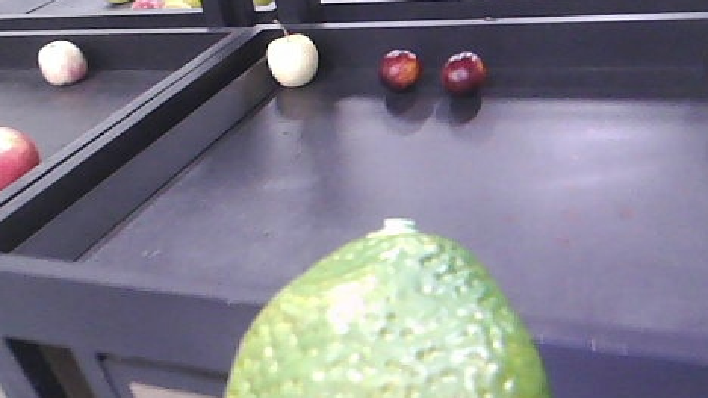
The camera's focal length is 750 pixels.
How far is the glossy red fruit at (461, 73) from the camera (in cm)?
105.7
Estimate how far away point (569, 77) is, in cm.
109.4
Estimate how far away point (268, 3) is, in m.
1.485
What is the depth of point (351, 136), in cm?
104.7
